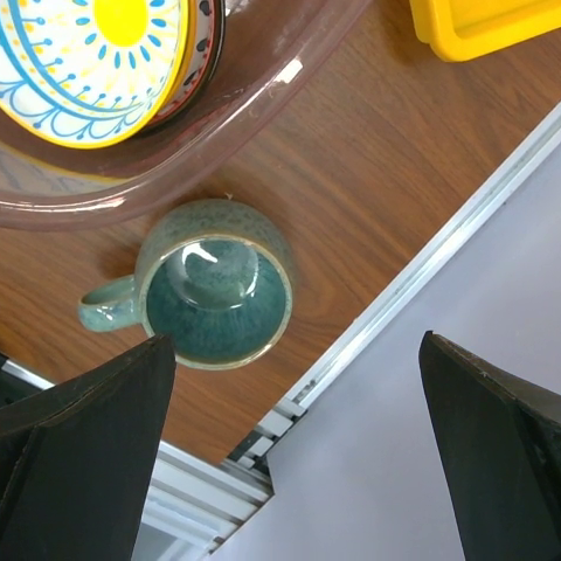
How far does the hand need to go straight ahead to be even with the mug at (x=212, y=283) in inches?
5.7 in
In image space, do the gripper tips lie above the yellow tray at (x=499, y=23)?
no
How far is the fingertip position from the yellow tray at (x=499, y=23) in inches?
10.0 in
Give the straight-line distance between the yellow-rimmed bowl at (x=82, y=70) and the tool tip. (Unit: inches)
7.8 in
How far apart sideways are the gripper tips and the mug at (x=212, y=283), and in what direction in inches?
left by 2.6 in
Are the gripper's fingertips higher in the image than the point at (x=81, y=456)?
yes
